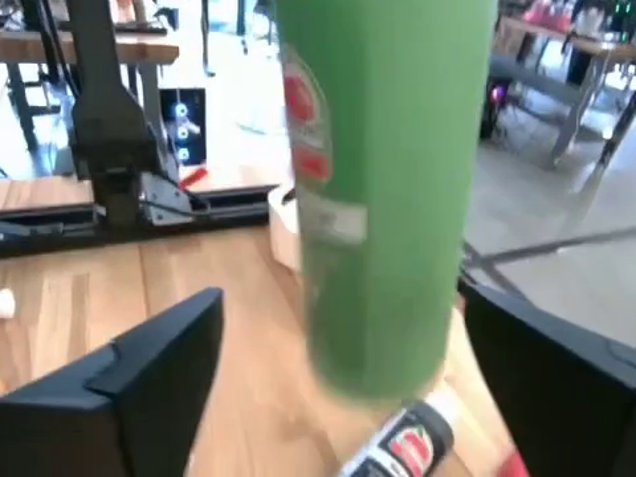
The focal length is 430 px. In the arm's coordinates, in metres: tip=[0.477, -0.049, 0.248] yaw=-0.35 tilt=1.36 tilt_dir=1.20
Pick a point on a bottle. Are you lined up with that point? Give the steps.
Bottle: at (383, 186)
Spot straight below the gripper: (356, 307)
Offset right in the picture ≈ 0.001 m
Offset up in the picture ≈ -0.004 m
Picture right, in the arm's axes = (cos(yaw), sin(yaw)) = (cos(-0.35), sin(-0.35)) = (0.939, -0.343)
Picture up, in the arm's axes = (-sin(yaw), cos(yaw)) = (0.343, 0.939)
Move = offset right · picture right + offset up · picture up = 0.001 · (0.939, -0.343) + (-0.004) · (0.343, 0.939) = (0.000, -0.004) m
New position = tip + move = (0.477, -0.049) + (0.000, -0.004) = (0.477, -0.053) m
Length of the move = √(0.000² + (-0.004)²) = 0.004 m
Lined up (within 0.02 m)? 0.004 < 0.02, so yes
